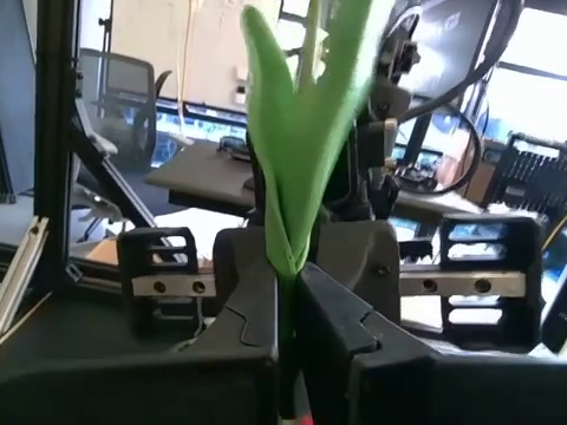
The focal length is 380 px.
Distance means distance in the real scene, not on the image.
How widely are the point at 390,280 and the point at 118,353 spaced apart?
383 mm

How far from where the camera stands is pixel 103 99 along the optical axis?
2.218m

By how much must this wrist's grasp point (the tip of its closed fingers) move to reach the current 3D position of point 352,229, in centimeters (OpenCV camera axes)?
(2.2, -1.2, 4.2)

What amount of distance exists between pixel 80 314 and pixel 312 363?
481 millimetres

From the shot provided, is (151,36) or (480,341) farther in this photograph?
(151,36)

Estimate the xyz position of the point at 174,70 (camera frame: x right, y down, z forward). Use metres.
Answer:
(-0.882, -1.147, 3.045)

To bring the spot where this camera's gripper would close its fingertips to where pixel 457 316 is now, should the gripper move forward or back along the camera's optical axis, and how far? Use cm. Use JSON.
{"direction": "forward", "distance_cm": 5.6}

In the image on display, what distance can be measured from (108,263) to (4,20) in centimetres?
262.7

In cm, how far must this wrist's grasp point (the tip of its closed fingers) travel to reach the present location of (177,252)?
8.5

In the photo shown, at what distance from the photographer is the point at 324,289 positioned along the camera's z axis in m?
0.084

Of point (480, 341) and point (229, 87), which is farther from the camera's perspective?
point (229, 87)

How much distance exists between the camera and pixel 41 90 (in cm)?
40.2

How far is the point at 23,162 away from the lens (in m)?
2.657

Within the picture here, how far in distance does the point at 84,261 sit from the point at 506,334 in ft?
1.789

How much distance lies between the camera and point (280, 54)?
0.102m

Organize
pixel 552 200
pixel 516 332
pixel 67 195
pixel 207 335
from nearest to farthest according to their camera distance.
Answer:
pixel 207 335 → pixel 516 332 → pixel 67 195 → pixel 552 200

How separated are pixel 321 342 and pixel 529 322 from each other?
0.383ft

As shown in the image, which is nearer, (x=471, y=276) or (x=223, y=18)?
(x=471, y=276)

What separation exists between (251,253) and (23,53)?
3.138 metres

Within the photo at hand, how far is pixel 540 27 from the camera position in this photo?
315.5cm

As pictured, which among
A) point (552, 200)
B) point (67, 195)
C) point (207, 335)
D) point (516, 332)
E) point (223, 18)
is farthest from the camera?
point (223, 18)

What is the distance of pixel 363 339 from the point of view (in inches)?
2.55

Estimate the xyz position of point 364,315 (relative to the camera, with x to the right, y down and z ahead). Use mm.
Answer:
(15, 19, 73)

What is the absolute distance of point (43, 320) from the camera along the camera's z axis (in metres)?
0.444

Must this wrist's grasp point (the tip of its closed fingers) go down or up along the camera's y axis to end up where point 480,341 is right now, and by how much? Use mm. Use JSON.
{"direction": "down", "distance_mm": 34}

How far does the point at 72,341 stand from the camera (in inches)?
16.69

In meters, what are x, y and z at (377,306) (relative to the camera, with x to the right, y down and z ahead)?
(0.034, 0.035, 0.144)
